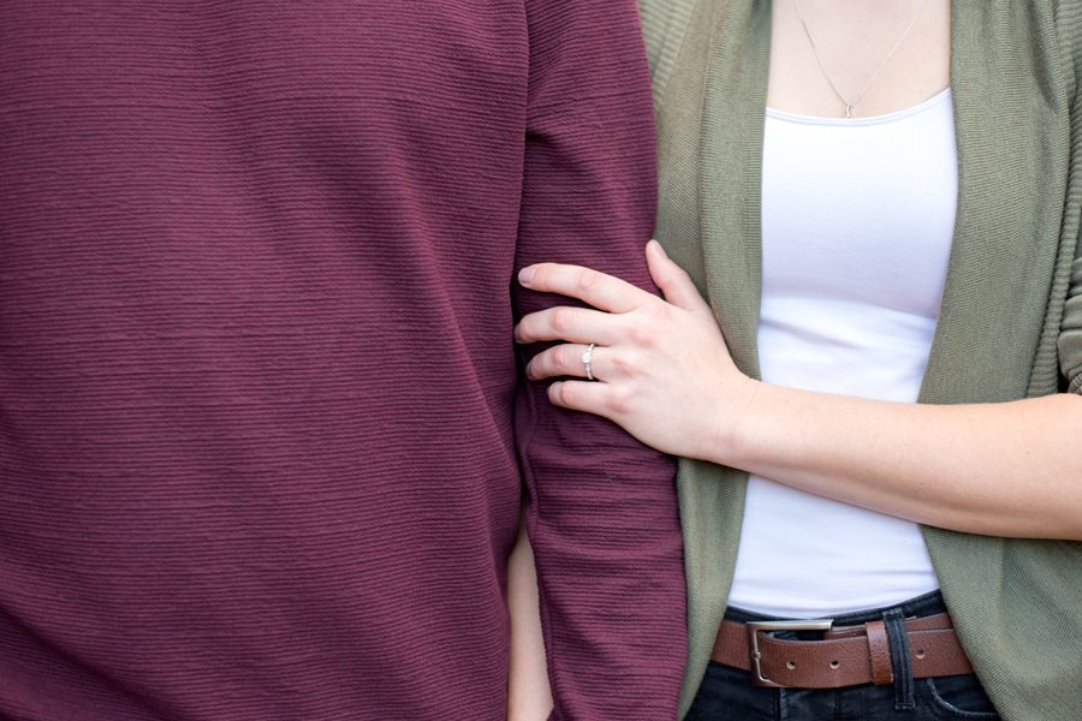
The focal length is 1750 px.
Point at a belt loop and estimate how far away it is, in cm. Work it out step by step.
Location: (899, 659)
Endpoints: (893, 608), (907, 710)
Size in the image = sqrt((907 - 893)^2 + (710 - 608)^2) = 103 px
True size ≈ 6.3 cm
Depth = focal length * true size / size in the image = 1750 * 6.3 / 103 = 107.0 cm
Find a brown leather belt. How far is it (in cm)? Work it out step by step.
Location: (838, 654)
Endpoints: (711, 656), (963, 651)
Size in the image = sqrt((963 - 711)^2 + (656 - 651)^2) = 252 px
True size ≈ 15.4 cm
Depth = focal length * true size / size in the image = 1750 * 15.4 / 252 = 106.9 cm
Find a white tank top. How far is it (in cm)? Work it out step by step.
Location: (845, 335)
Endpoints: (813, 617), (871, 119)
Size in the image = sqrt((871 - 813)^2 + (617 - 119)^2) = 501 px
True size ≈ 30.9 cm
Depth = focal length * true size / size in the image = 1750 * 30.9 / 501 = 107.9 cm
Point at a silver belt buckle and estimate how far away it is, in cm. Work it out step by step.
Location: (777, 627)
Endpoints: (751, 665), (833, 619)
Size in the image = sqrt((833 - 751)^2 + (665 - 619)^2) = 94 px
True size ≈ 5.8 cm
Depth = focal length * true size / size in the image = 1750 * 5.8 / 94 = 108.0 cm
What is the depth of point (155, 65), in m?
0.976
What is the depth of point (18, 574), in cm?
98.4
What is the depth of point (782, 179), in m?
1.085
